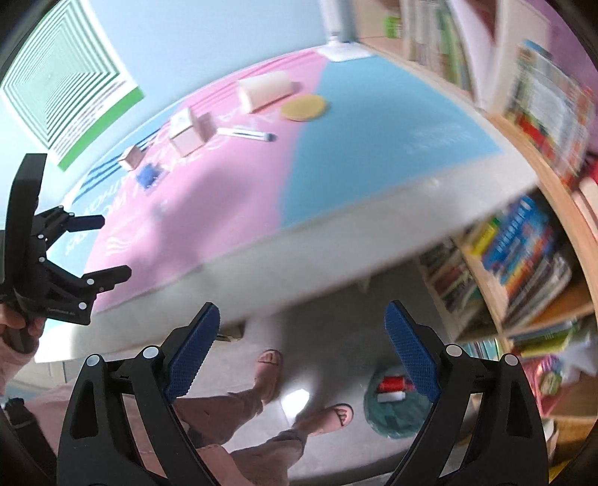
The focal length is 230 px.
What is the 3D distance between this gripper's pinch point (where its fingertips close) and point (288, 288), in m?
0.083

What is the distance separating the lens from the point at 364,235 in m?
0.218

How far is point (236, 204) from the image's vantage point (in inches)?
10.51

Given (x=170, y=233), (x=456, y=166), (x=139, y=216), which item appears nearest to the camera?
(x=456, y=166)

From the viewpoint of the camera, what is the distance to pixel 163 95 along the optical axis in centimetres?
49.9

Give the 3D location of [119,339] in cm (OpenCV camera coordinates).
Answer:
(-25.4, 13.4, 22.0)

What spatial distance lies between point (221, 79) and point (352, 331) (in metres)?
0.999

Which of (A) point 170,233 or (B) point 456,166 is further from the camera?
(A) point 170,233

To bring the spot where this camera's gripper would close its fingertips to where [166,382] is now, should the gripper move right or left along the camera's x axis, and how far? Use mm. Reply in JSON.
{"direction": "left", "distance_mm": 47}

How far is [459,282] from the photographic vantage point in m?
0.650

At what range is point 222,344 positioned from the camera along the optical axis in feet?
3.100

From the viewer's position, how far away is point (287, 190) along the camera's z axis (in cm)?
26.0

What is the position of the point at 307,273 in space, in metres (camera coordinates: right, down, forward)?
(0.005, 0.028, 0.213)

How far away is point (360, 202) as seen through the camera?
234mm

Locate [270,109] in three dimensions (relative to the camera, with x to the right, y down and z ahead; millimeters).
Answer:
(-57, -236, 353)

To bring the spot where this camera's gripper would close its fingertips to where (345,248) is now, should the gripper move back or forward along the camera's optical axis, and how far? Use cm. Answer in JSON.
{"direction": "forward", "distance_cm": 8.8}

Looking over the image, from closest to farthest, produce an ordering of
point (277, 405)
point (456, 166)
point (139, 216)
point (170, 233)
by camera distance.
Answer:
point (456, 166) → point (170, 233) → point (139, 216) → point (277, 405)

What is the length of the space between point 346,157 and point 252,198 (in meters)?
0.125

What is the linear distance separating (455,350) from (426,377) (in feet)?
0.049

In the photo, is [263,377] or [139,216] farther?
[263,377]

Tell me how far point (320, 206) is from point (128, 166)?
0.447 metres

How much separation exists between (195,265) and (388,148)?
275 millimetres

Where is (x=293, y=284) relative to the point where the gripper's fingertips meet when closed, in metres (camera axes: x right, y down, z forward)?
(-0.009, 0.002, 0.082)

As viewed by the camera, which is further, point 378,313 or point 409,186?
point 378,313

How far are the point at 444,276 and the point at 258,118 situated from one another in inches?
30.75

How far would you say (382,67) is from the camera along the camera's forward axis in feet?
1.217

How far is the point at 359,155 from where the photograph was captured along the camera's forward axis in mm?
262
